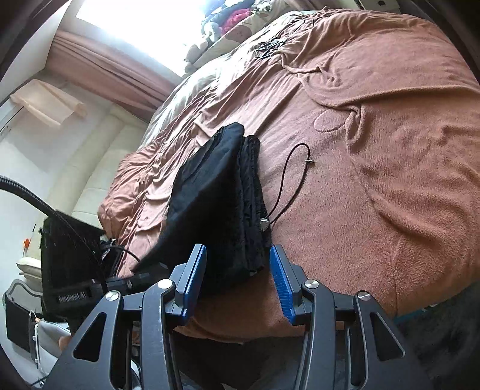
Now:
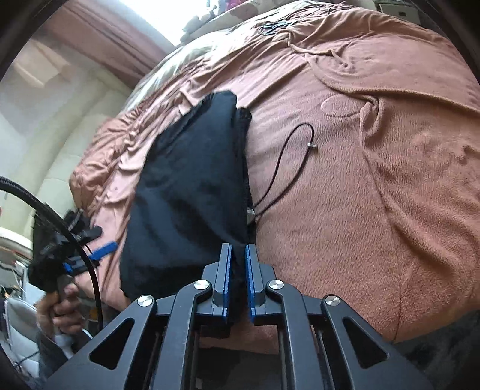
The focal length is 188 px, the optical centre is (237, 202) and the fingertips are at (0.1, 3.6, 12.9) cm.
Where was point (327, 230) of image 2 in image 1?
[325, 226]
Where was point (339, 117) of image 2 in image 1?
[329, 131]
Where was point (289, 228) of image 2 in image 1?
[297, 228]
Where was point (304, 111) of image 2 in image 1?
[301, 131]
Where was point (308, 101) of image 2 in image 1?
[304, 121]
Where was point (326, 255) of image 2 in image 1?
[326, 245]
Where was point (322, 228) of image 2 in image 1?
[321, 225]
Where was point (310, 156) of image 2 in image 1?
[308, 169]
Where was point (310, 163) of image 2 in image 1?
[309, 174]
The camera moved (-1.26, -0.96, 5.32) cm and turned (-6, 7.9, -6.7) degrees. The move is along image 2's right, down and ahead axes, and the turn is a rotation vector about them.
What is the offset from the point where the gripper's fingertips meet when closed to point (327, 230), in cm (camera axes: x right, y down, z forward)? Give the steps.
Same point in image 1: (325, 226)
Lens distortion: small
With the camera's turn undone = (325, 226) rotated by (6, -7.9, 6.7) degrees = (292, 213)
Disparity in x = 292 - 327 = -35 px
Pixels from centre = 292 - 237 = 55 px
Depth = (focal length · move right - pixels from centre · move ahead) / disparity = (188 · (-1.26) - 55 · 5.32) / (-35) = (-236.88 - 292.6) / (-35) = -529.48 / (-35) = 15.1 cm
Right of the camera ≈ 8.0 cm
Down from the camera ≈ 2.5 cm
From the fingertips = (right, down, depth) - fingertips = (8.0, 2.5, 15.1) - (0.1, 3.6, 12.9) = (7.9, -1.1, 2.2) cm
Is that point where the fingertips would close? no
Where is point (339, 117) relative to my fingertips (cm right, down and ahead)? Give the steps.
Same point in image 1: (329, 131)
Lens distortion: too large to triangulate
Estimated depth ≈ 19.0 cm
Right of the camera ≈ 12.7 cm
Down from the camera ≈ -10.5 cm
From the fingertips = (right, down, depth) - fingertips = (12.7, -10.5, 19.0) - (0.1, 3.6, 12.9) = (12.6, -14.1, 6.1) cm
Is that point where the fingertips would close? no
